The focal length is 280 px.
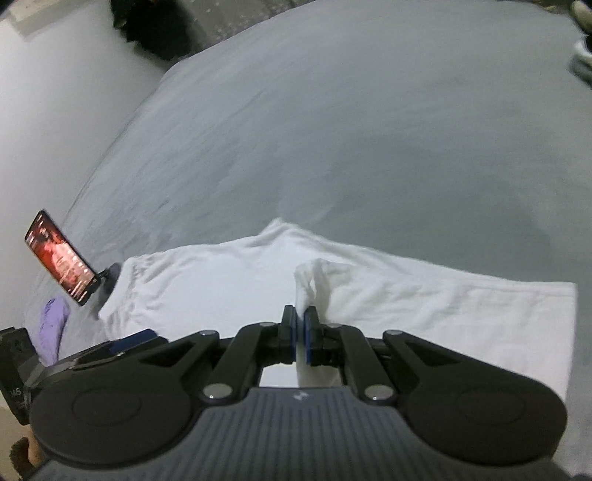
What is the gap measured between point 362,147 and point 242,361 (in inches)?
10.23

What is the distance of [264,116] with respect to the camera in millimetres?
410

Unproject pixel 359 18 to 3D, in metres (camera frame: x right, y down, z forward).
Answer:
(0.157, -0.588, 0.526)

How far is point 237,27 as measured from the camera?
70.15 inches

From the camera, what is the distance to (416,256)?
0.19 metres

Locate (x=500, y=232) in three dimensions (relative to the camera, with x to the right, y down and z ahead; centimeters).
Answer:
(15.2, -1.0, 16.9)

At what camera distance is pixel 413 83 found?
29.7 cm

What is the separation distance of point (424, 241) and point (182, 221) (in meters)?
0.31

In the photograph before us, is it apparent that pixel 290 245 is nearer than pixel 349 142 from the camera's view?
Yes

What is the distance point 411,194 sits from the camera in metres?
0.22

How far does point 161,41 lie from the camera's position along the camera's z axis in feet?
5.34

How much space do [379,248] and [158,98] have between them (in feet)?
4.16

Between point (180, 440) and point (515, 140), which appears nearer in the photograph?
point (180, 440)

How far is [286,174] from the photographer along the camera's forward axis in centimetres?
30.7

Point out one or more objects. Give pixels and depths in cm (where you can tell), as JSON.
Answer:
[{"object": "trousers", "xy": [407, 307], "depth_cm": 17.6}, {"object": "phone", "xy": [59, 257]}]

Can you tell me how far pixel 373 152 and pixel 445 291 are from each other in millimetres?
161

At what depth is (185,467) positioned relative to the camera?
0.03 m

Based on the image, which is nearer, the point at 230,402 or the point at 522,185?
the point at 230,402
